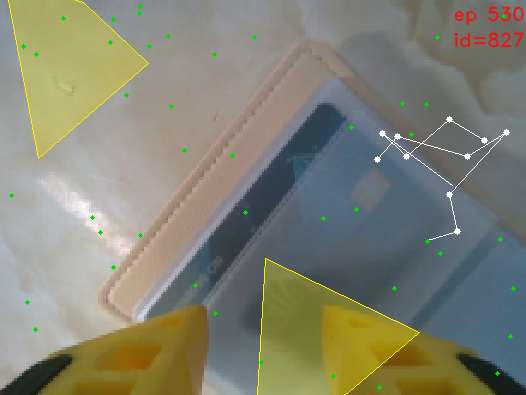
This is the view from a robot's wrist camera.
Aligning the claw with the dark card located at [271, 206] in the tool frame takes 0.2 centimetres to the right and 2.9 centimetres up.
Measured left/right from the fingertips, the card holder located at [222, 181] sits 1.4 centimetres to the left.
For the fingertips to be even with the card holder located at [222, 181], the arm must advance 2.8 centimetres.
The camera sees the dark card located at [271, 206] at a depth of 9.8 centimetres.
